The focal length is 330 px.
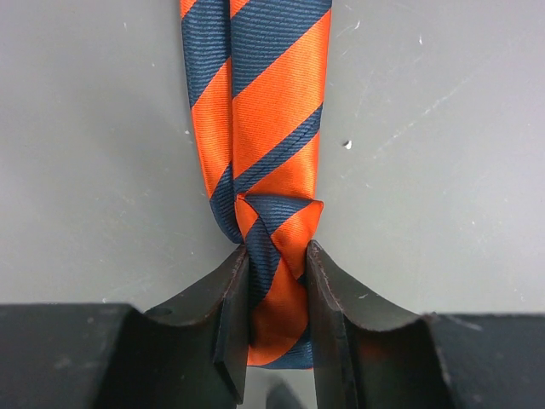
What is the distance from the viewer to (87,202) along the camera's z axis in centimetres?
13.4

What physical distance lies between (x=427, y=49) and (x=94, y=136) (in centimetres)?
13.4

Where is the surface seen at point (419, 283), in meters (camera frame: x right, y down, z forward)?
(0.074, 0.041, 0.173)

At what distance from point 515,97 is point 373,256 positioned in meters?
0.094

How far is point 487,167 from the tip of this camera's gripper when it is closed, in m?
0.104

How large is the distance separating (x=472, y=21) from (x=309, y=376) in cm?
18.7

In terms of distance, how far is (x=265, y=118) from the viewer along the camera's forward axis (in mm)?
120

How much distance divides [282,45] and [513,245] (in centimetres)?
15.6

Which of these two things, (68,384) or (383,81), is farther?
(383,81)

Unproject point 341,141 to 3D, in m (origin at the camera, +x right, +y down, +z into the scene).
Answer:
(0.027, -0.027, 0.139)

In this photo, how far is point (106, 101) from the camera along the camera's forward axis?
0.397ft

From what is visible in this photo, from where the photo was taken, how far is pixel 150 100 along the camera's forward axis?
123 millimetres

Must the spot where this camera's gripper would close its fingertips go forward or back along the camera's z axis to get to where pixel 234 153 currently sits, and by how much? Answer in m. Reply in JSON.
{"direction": "back", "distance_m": 0.022}

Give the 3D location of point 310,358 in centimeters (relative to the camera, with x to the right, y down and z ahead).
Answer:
(1.4, 6.5, 14.0)

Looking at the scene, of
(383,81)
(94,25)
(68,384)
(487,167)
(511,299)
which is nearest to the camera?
(68,384)

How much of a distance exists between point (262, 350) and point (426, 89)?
0.413 feet

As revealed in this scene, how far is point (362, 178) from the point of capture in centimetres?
14.7

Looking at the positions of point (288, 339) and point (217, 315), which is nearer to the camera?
point (217, 315)

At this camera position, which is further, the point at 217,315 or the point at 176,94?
the point at 176,94

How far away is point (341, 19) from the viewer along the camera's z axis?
0.122 m

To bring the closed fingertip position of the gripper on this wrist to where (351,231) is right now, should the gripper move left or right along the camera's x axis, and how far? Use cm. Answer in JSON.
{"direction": "right", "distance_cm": 3.4}

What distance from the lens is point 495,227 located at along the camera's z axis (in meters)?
0.167

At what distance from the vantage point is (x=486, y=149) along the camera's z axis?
0.150 m

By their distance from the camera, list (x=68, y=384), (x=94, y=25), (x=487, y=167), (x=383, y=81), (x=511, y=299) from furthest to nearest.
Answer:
(x=511, y=299) > (x=487, y=167) > (x=383, y=81) > (x=94, y=25) > (x=68, y=384)

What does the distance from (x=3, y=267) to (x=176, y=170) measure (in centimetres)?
8.5

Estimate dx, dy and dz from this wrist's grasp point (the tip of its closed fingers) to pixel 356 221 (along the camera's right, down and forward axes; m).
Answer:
(0.036, -0.011, 0.005)

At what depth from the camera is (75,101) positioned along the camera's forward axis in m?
0.120
